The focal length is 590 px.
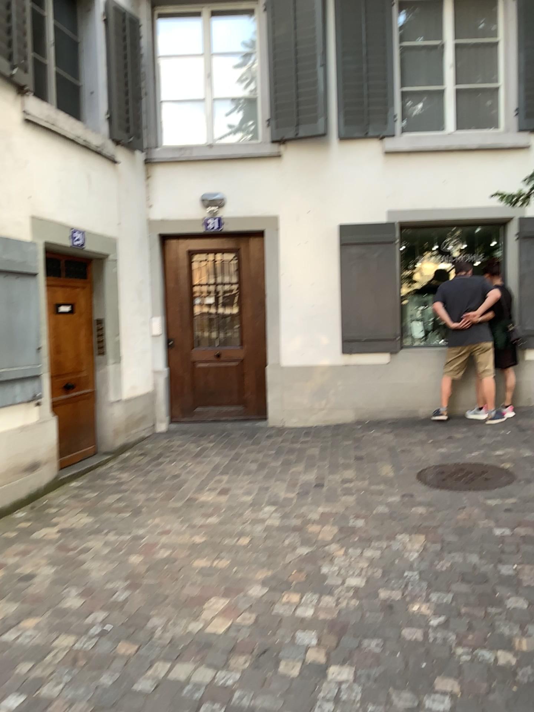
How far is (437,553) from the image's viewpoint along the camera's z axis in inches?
128

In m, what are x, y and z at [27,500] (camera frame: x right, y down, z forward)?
(-1.85, 1.13, 4.57)

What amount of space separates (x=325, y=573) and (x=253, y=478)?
1706 millimetres

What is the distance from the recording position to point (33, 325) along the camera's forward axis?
14.5ft

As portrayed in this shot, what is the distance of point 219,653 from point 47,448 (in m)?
2.89

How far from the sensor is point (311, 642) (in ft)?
8.25

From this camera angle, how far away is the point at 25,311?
4.39 metres

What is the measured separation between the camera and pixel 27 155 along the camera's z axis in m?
4.63

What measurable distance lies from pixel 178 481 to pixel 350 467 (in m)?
1.41

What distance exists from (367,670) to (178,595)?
1.05 meters

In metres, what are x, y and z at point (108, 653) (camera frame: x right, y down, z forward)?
(-0.68, 1.27, 2.51)

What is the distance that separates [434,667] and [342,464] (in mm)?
2653

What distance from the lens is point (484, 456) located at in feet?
15.8

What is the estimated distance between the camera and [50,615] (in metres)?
2.83

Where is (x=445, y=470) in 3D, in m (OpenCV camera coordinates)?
(1.36, 0.89, 4.57)

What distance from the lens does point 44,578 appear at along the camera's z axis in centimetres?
321

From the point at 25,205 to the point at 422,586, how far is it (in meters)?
3.82

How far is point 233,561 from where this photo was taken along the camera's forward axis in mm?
3299
